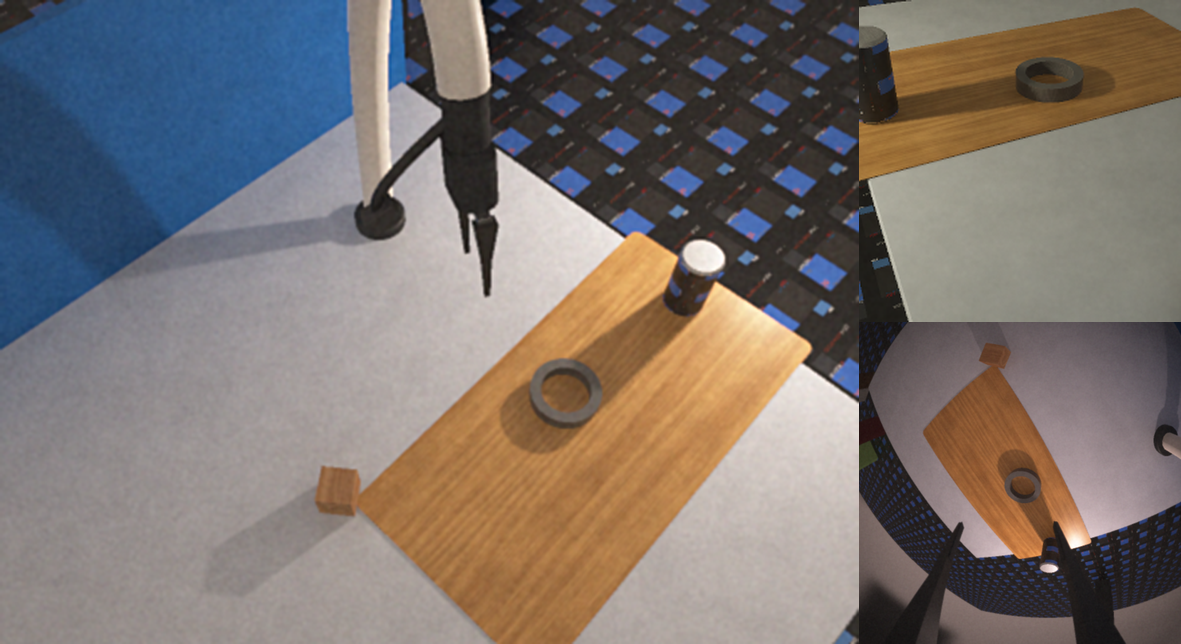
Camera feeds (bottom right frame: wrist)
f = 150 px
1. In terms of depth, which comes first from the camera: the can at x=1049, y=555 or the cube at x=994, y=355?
The cube is the nearer one.
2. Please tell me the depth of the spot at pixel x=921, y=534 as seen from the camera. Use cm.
Somewhere near 220.5 cm.
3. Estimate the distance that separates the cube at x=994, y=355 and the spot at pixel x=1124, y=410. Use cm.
approx 33.9 cm
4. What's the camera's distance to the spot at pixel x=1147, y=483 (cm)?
It's about 36.7 cm away.
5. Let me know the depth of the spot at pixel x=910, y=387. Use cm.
That's 38.0 cm.
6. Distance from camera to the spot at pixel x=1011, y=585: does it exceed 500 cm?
no
